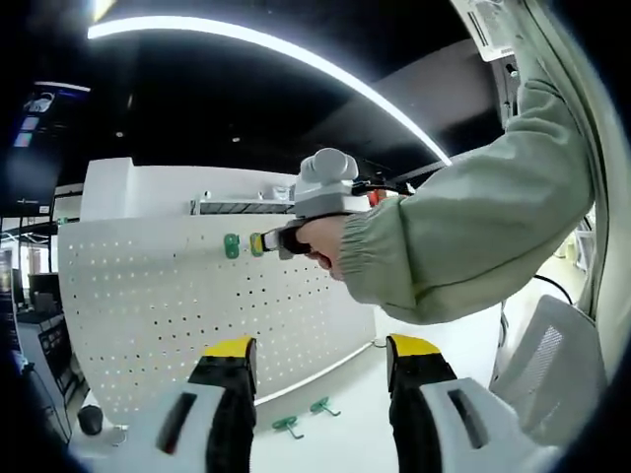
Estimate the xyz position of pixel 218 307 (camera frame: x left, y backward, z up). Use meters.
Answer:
(0.168, -0.307, -0.111)

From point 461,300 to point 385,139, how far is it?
3844 millimetres

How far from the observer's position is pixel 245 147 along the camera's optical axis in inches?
107.77

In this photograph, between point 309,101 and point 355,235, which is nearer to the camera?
point 355,235

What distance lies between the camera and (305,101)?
2196 mm

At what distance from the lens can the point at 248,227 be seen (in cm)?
36.5

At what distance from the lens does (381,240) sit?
0.484 feet

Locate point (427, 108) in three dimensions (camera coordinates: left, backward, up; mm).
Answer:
(-1678, -2437, 2060)

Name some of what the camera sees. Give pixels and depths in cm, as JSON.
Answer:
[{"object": "white table", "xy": [345, 414], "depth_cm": 26.2}, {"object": "pale green sleeve", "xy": [473, 217], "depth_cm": 10.2}]

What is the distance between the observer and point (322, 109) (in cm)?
241.5

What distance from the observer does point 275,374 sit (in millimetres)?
348

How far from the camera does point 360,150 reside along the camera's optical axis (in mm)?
3571

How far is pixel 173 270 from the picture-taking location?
26.7 cm

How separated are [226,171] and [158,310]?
304.2 cm

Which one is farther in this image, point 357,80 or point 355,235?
point 357,80

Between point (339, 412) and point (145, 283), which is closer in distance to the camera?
point (145, 283)

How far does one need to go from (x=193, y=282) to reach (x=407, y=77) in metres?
2.924

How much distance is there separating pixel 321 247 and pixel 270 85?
245.7 cm
